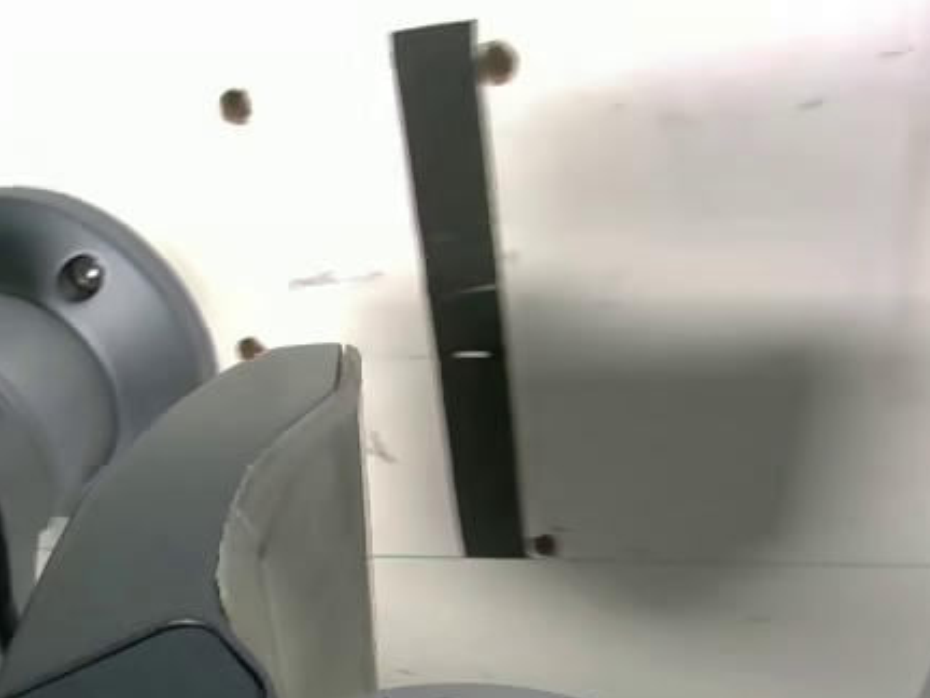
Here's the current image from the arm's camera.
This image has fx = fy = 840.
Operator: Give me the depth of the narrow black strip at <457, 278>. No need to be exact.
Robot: The camera is 22 centimetres from the narrow black strip at <457, 278>.
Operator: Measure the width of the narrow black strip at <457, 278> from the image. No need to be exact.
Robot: I'd estimate 2 centimetres.
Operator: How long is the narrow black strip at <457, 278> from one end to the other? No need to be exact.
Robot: I'd put the narrow black strip at <457, 278> at 15 centimetres.
